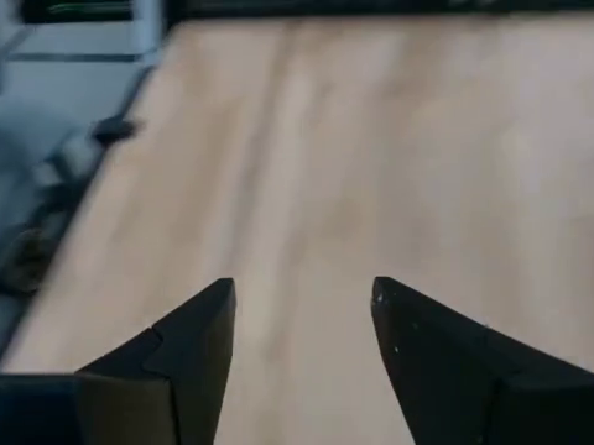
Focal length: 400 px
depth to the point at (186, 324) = 2.9 in
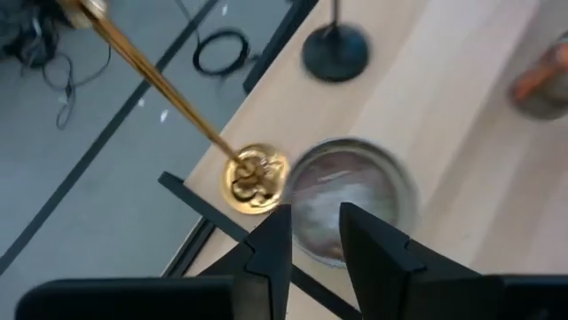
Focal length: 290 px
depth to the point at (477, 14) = 11.1 in
